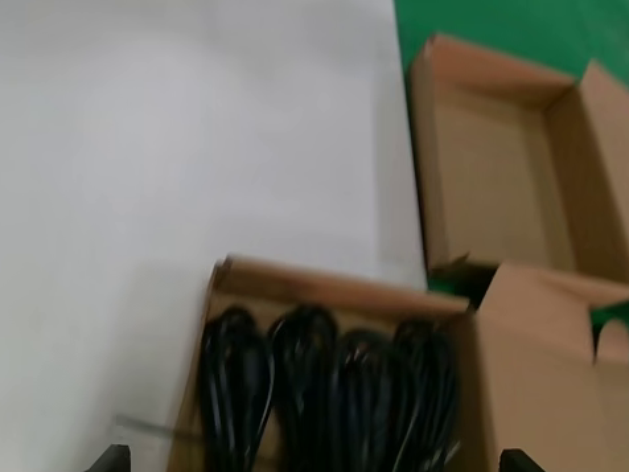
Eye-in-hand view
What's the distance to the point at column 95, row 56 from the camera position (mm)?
Depth: 405 millimetres.
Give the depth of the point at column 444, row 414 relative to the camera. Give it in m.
The camera is 0.35 metres from the point at column 444, row 414.
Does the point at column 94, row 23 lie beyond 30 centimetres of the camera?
yes
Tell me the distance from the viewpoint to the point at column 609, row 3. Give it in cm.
78 centimetres from the camera.
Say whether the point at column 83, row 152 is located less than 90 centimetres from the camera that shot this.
yes
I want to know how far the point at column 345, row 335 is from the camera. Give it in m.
It's about 0.37 metres away.
